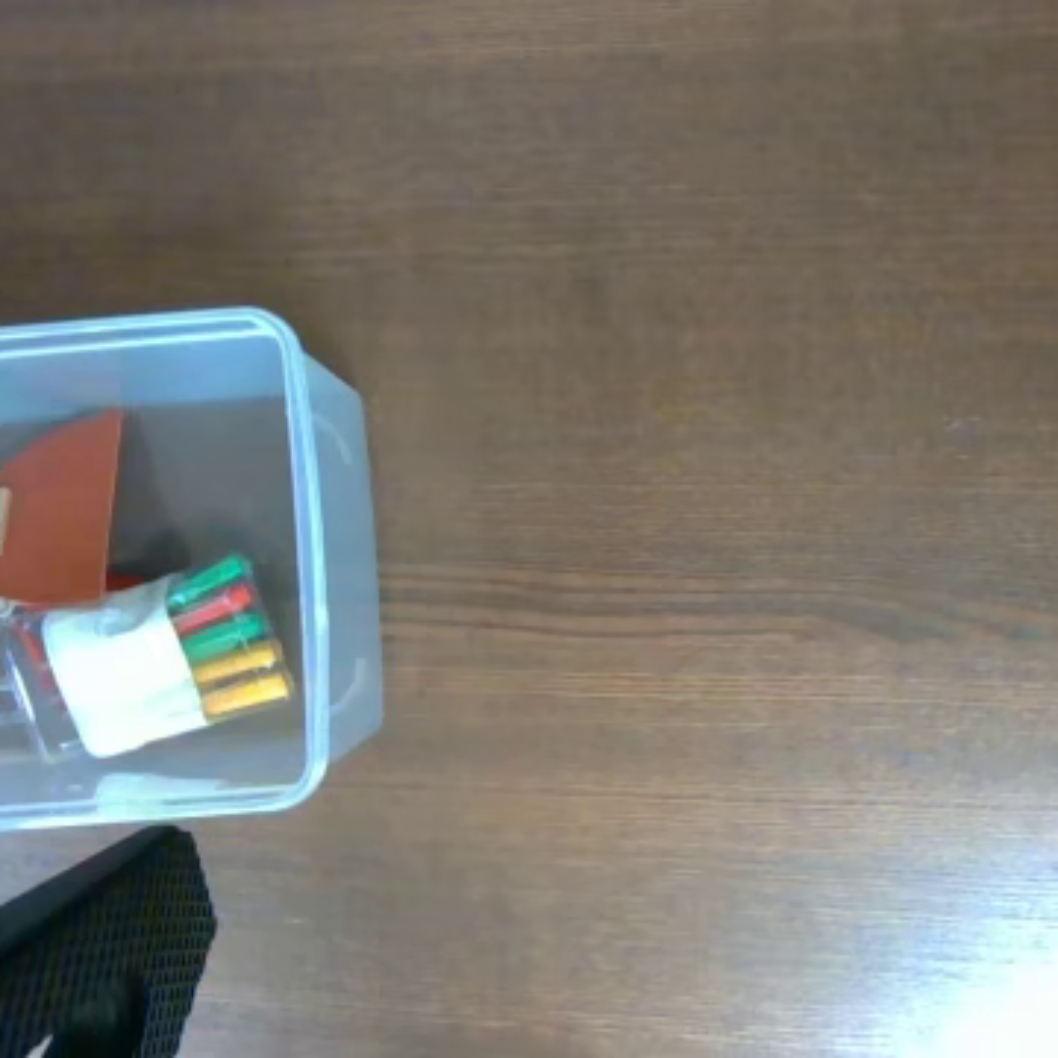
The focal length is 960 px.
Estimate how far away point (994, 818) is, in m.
0.42
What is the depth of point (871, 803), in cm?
42.6
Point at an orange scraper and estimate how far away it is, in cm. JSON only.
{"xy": [19, 539], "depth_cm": 42.6}
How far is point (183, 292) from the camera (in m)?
0.46
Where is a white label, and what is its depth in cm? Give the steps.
Position in the image: (116, 656)
Edge pixels: (103, 607), (144, 742)
Size in the image = √((144 − 103)² + (742 − 607)²) = 141 px
Real size ≈ 6.2 cm
Depth = focal length × real size / size in the image = 960 × 6.2 / 141 = 42.2 cm
